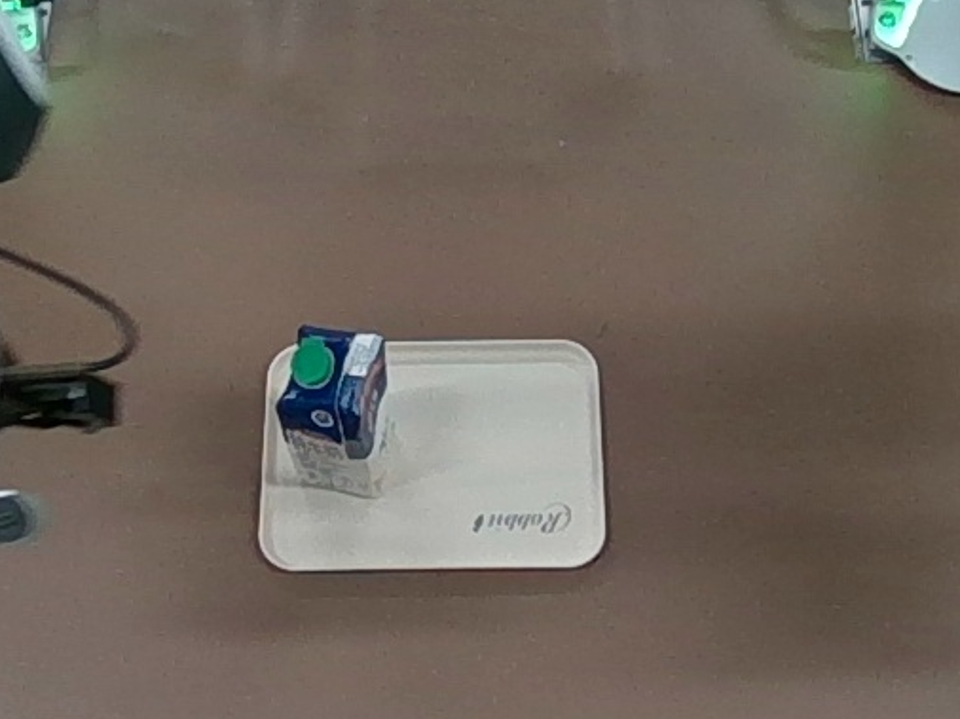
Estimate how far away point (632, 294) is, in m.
1.193
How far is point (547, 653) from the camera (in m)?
1.071
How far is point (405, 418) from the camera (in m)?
1.145
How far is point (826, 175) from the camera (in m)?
1.237
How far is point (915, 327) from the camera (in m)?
1.173
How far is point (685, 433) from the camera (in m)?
1.154
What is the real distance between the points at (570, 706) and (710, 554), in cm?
18.4
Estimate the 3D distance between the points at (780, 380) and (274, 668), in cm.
52.8
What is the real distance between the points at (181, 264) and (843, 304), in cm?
63.7
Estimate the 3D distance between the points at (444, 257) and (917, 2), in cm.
52.2
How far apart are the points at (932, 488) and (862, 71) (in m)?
0.457
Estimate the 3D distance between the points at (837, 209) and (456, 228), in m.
0.374
